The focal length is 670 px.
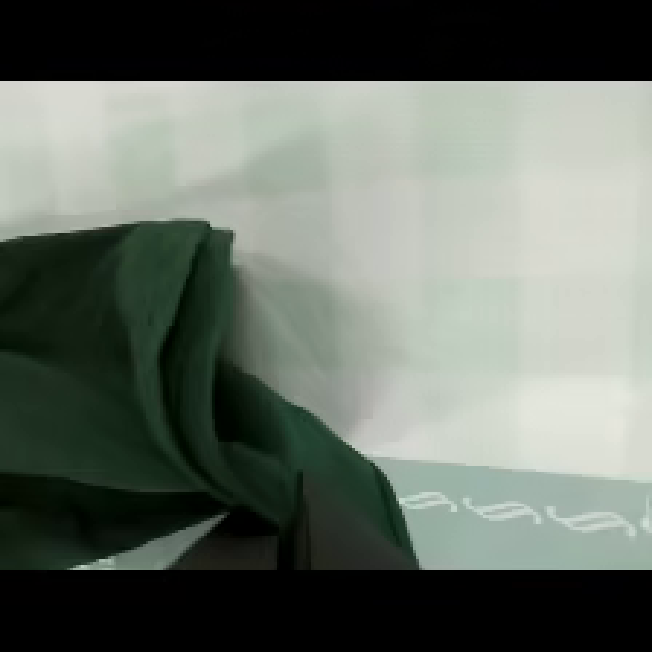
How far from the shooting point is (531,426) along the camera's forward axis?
279 millimetres

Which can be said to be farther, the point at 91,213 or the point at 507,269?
the point at 91,213

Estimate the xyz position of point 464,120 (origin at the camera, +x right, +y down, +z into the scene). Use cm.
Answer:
(7.1, -9.5, 26.2)

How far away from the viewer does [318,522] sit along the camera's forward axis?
15.7cm

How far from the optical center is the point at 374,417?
0.310 meters

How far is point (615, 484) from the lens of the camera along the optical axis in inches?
10.64

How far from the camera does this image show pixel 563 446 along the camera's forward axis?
276 millimetres

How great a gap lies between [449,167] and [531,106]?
0.118ft

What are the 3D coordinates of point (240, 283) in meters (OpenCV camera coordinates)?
(-0.021, -0.038, 0.324)

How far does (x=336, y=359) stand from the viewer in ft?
1.021

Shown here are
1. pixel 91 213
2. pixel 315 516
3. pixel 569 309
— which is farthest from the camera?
pixel 91 213

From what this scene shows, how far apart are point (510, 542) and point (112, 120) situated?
277mm

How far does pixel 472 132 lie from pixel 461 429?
124 millimetres

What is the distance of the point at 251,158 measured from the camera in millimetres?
306

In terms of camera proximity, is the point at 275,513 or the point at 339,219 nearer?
the point at 275,513

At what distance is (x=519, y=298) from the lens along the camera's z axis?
26.9 cm

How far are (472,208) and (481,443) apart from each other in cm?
10.1

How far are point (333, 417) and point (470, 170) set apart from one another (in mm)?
126

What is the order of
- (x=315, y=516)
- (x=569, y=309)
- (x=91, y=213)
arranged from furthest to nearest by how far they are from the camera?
1. (x=91, y=213)
2. (x=569, y=309)
3. (x=315, y=516)

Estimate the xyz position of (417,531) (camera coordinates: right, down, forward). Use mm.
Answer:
(63, 79, 313)

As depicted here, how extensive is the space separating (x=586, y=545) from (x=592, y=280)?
0.365 feet

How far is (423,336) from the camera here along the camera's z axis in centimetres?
29.0
